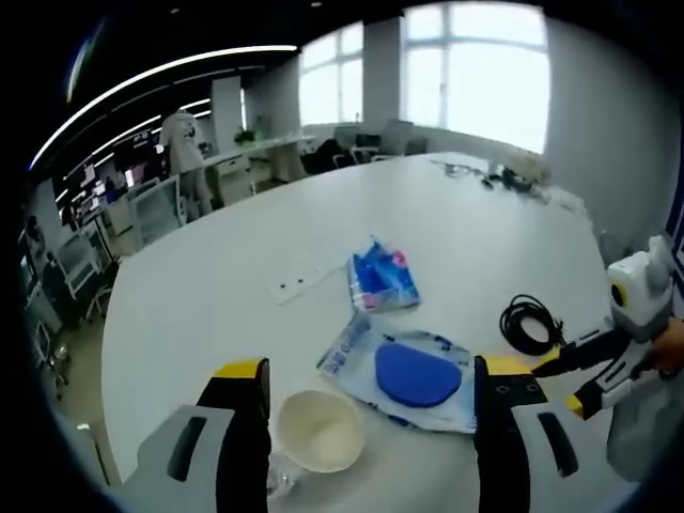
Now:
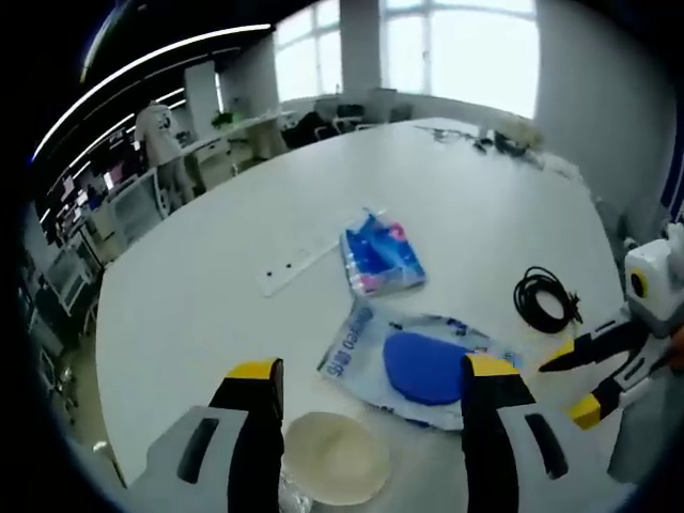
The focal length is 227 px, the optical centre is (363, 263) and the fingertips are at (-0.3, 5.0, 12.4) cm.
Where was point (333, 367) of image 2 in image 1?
[330, 366]
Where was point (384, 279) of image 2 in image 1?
[382, 298]
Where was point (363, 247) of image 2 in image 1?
[368, 270]
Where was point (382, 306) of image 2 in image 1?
[379, 320]
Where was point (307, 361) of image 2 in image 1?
[308, 358]
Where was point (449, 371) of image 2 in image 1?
[433, 379]
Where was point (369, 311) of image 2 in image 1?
[367, 324]
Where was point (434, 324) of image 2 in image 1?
[423, 339]
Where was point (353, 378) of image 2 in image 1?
[346, 377]
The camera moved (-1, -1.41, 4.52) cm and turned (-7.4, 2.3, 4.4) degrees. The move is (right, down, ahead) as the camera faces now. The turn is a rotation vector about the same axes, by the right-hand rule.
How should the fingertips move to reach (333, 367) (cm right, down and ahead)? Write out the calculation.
Match in image 1: (330, 366)
Lens distortion: small
Without the rotation = (330, 366) rotated by (7.4, -2.3, -4.4) degrees = (329, 335)
Disparity in y = 335 - 367 = -32 px
Pixels from centre = 335 - 263 = 72 px
Depth = (focal length * move down - pixels from centre * move ahead) / disparity = (227 * (-1.41) - 72 * 4.52) / (-32) = (-320.07 - 325.44) / (-32) = -645.51 / (-32) = 20.2 cm
Right of the camera: about -2.9 cm
Down from the camera: about 10.1 cm
From the fingertips = (right, down, depth) - fingertips = (-2.9, 10.1, 20.2) - (-0.3, 5.0, 12.4) = (-2.6, 5.1, 7.8) cm
Is that point where the fingertips would close? no
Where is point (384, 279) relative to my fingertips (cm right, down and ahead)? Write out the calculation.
Match in image 1: (382, 298)
Lens distortion: small
Without the rotation = (382, 298) rotated by (7.4, -2.3, -4.4) degrees = (374, 267)
Disparity in y = 267 - 279 = -12 px
Pixels from centre = 267 - 263 = 4 px
Depth = (focal length * move down - pixels from centre * move ahead) / disparity = (227 * (-1.41) - 4 * 4.52) / (-12) = (-320.07 - 18.08) / (-12) = -338.15 / (-12) = 28.2 cm
Right of the camera = (x - centre x) * depth / focal length = (384 - 363) * 28.2 / 227 = 2.6 cm
Down from the camera = (y - centre y) * depth / focal length = (279 - 263) * 28.2 / 227 = 2.0 cm
From the fingertips = (right, down, depth) - fingertips = (2.6, 2.0, 28.2) - (-0.3, 5.0, 12.4) = (2.9, -3.0, 15.8) cm
Is that point where the fingertips would close? no
